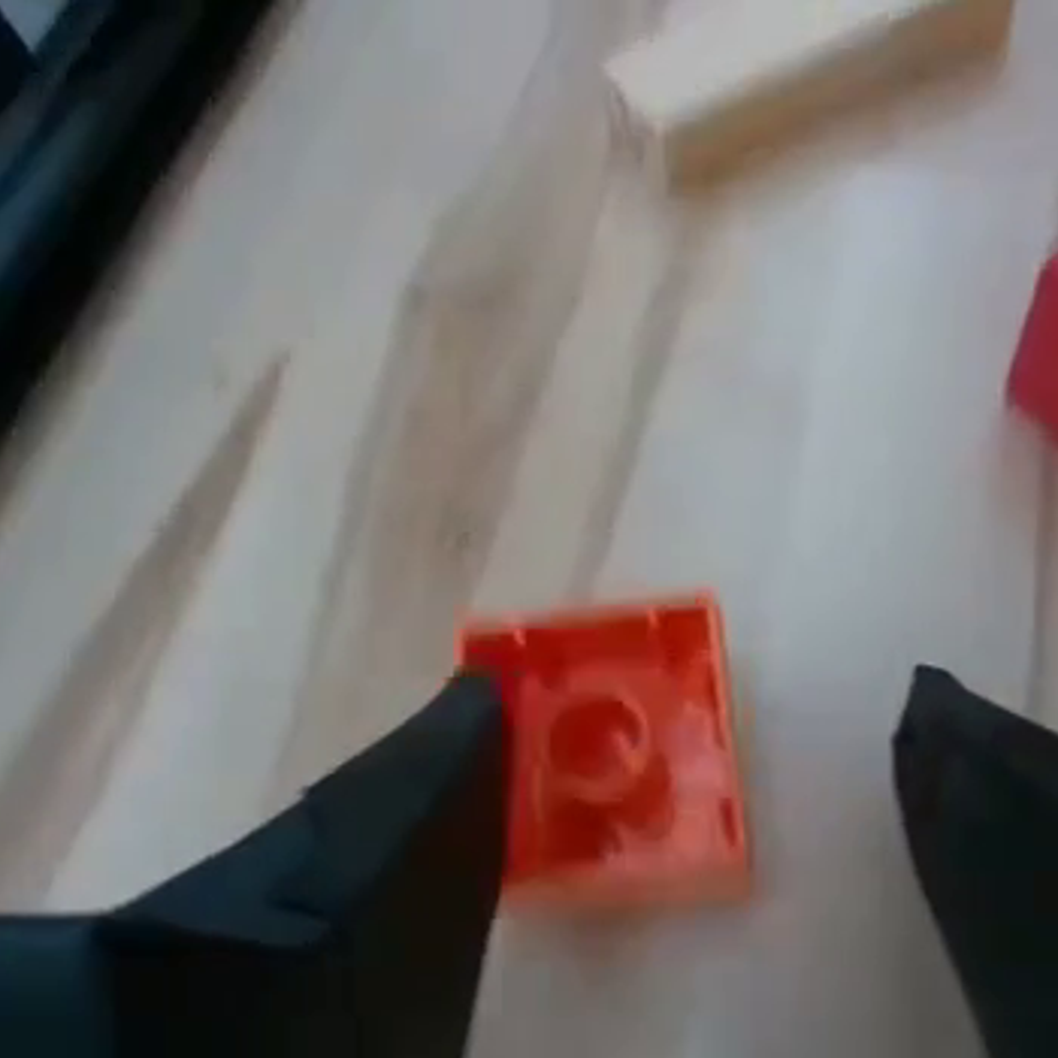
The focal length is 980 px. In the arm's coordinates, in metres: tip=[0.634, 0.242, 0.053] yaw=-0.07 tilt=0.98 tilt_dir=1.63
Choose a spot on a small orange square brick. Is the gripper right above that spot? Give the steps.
Small orange square brick: at (606, 751)
Going straight down, the gripper lands at: (701, 736)
Gap right in the image ≈ -0.011 m
Gap up in the image ≈ -0.002 m
Image right, in the arm's axes = (cos(yaw), sin(yaw)) = (cos(-0.07), sin(-0.07)) = (0.998, -0.070)
Image up, in the arm's axes = (-sin(yaw), cos(yaw)) = (0.070, 0.998)
Move = gap right · image right + gap up · image up = -0.011 · (0.998, -0.070) + (-0.002) · (0.070, 0.998) = (-0.011, -0.001) m
Goal = tip + move = (0.634, 0.242) + (-0.011, -0.001) = (0.623, 0.241) m
Distance to move = √((-0.011)² + (-0.001)²) = 0.011 m
Lined up (within 0.02 m)? 0.011 < 0.02, so yes
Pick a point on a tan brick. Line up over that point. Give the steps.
Tan brick: at (796, 71)
Going straight down, the gripper lands at: (701, 736)
Gap right in the image ≈ 0.024 m
Gap up in the image ≈ 0.124 m
Image right, in the arm's axes = (cos(yaw), sin(yaw)) = (cos(-0.07), sin(-0.07)) = (0.998, -0.070)
Image up, in the arm's axes = (-sin(yaw), cos(yaw)) = (0.070, 0.998)
Move = gap right · image right + gap up · image up = 0.024 · (0.998, -0.070) + 0.124 · (0.070, 0.998) = (0.033, 0.122) m
Goal = tip + move = (0.634, 0.242) + (0.033, 0.122) = (0.667, 0.364) m
Distance to move = √(0.033² + 0.122²) = 0.126 m
Lined up already (within 0.02 m)? 0.126 ≥ 0.02, so no
